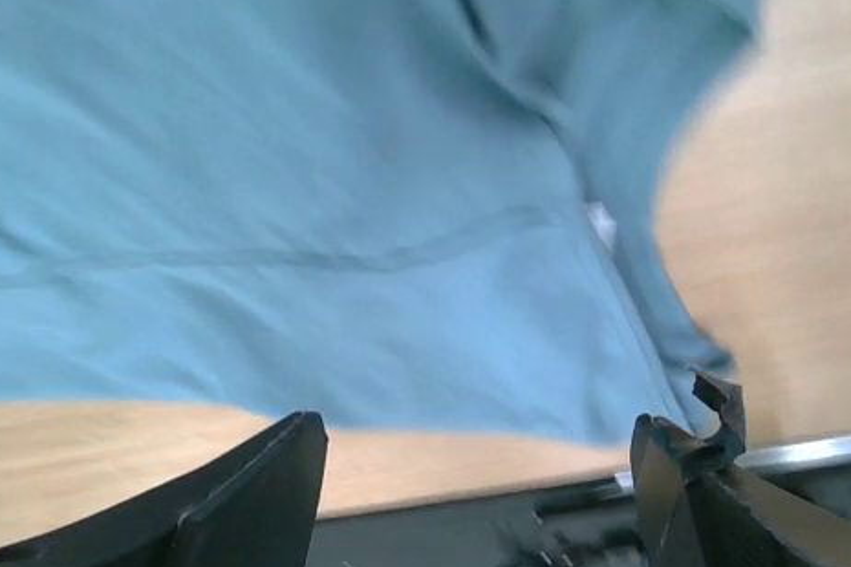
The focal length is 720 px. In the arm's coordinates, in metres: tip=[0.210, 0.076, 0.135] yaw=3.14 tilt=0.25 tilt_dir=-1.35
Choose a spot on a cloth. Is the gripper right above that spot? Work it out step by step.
Cloth: pixel (268, 158)
Where the gripper would land: (501, 181)
Offset right in the picture: about -0.081 m
Offset up in the picture: about 0.008 m
Picture right, in the arm's axes = (cos(yaw), sin(yaw)) = (cos(3.14), sin(3.14)) = (-1.000, 0.002)
Picture up, in the arm's axes = (-sin(yaw), cos(yaw)) = (-0.002, -1.000)
Move = offset right * picture right + offset up * picture up = -0.081 * (-1.000, 0.002) + 0.008 * (-0.002, -1.000) = (0.081, -0.008) m
New position = tip + move = (0.210, 0.076) + (0.081, -0.008) = (0.291, 0.068) m
Length of the move = sqrt(0.081^2 + (-0.008)^2) = 0.081 m
Lined up (within 0.02 m)? 0.081 >= 0.02, so no
